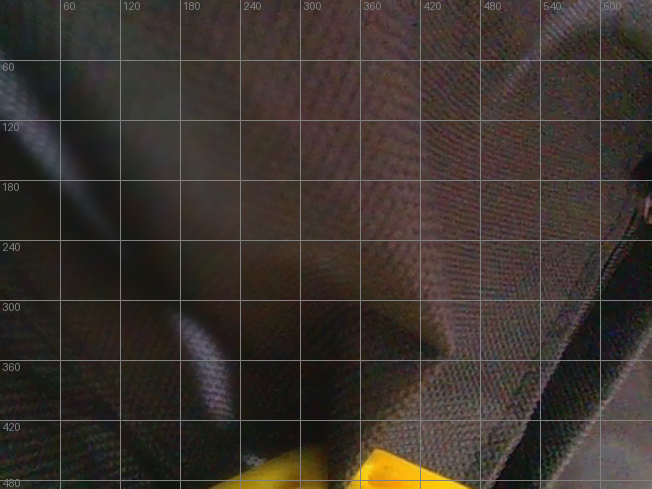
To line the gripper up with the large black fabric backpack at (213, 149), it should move 1 centimetre left and 5 centimetres up.
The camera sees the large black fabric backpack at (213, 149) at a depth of 7 centimetres.
